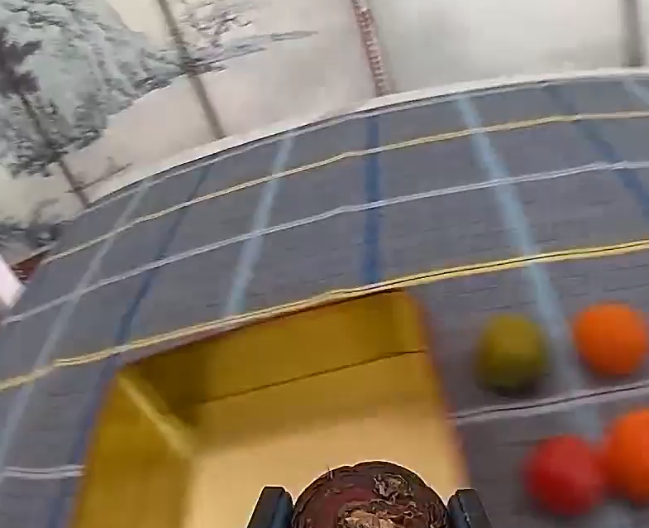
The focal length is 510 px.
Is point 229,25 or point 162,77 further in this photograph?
point 162,77

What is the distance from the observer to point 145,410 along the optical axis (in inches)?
10.73

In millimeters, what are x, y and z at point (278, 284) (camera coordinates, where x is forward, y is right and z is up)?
(362, -33, -14)

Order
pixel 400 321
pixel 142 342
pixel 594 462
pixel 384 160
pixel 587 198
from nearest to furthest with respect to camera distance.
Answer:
pixel 594 462 → pixel 400 321 → pixel 587 198 → pixel 142 342 → pixel 384 160

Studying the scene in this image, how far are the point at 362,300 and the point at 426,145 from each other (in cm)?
27.4

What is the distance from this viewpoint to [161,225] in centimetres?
52.3

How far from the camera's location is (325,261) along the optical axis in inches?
14.37

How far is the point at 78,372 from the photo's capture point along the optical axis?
36.7 cm

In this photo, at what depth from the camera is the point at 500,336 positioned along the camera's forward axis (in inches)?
8.74

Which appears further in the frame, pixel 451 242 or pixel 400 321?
pixel 451 242

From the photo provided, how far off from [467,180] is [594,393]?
22.8 cm

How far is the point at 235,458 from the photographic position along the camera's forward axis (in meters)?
0.25

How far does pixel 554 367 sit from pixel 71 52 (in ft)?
4.34

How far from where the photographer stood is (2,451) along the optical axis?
325 mm

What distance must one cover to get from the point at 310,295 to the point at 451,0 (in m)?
0.72

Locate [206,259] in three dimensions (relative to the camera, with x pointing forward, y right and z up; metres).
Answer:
(0.427, -0.101, 0.006)

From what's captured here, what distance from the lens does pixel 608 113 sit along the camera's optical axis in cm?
43.9

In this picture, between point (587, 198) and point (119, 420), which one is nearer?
point (119, 420)

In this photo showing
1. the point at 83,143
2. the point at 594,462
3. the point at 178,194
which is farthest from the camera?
the point at 83,143

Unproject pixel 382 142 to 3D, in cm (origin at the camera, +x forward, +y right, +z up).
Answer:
(50.5, 5.6, 12.4)

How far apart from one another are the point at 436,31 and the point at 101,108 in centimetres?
85.8

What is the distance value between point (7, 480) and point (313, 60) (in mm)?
907

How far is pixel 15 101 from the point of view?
119.5 centimetres
